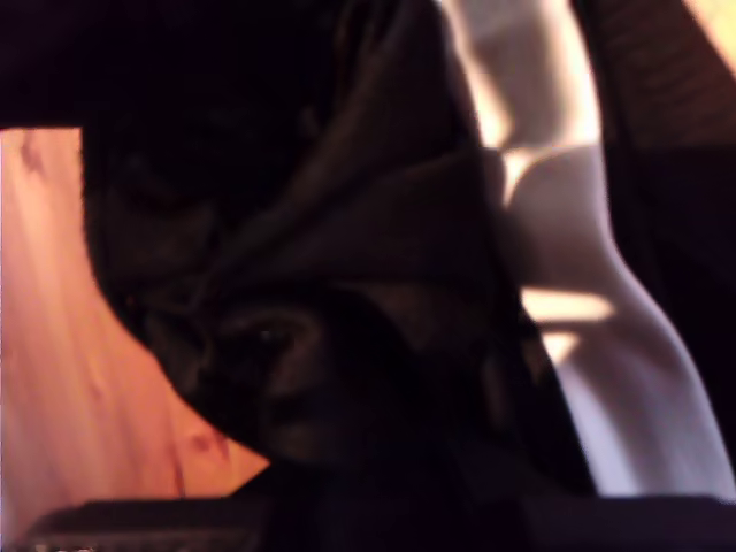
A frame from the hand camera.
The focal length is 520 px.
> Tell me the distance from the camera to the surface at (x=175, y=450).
about 28.6 centimeters
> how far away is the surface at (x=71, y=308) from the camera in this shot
about 31.1 centimeters
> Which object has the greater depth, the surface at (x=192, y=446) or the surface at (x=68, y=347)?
the surface at (x=68, y=347)
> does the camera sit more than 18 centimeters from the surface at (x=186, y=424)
yes
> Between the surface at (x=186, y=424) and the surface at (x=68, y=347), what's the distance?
about 12.4 centimeters
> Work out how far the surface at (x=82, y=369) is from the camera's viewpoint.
about 33.3 centimeters
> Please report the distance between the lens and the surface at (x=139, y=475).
about 32.8 centimeters
